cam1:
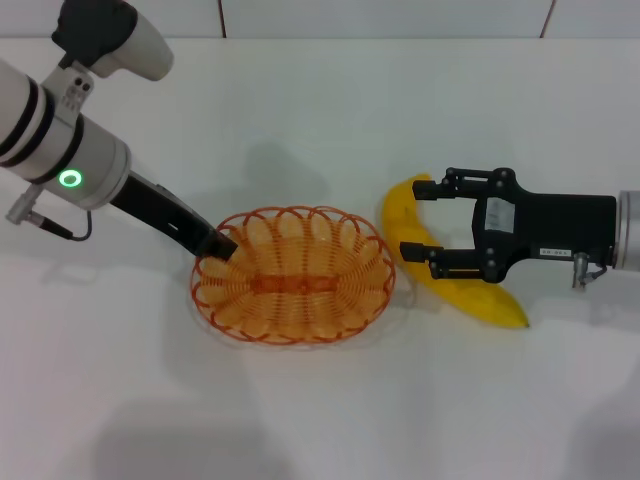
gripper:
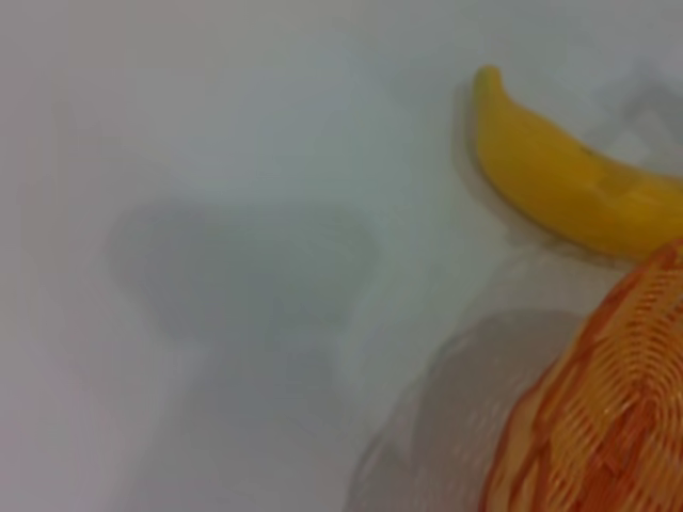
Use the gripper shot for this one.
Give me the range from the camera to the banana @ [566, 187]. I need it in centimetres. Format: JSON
{"answer_cm": 29.2}
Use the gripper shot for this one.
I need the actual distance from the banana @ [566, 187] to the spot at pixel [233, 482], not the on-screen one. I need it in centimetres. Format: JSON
{"answer_cm": 18.9}
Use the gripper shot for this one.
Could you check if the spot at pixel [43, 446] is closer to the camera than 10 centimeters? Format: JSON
{"answer": false}
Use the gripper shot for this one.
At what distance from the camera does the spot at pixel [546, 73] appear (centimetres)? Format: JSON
{"answer_cm": 36.8}
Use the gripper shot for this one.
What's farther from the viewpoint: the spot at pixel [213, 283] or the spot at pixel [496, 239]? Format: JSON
{"answer": "spot at pixel [496, 239]"}
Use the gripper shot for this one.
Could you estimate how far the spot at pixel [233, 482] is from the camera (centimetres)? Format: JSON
{"answer_cm": 22.6}
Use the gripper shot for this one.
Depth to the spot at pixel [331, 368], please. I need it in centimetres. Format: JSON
{"answer_cm": 25.4}
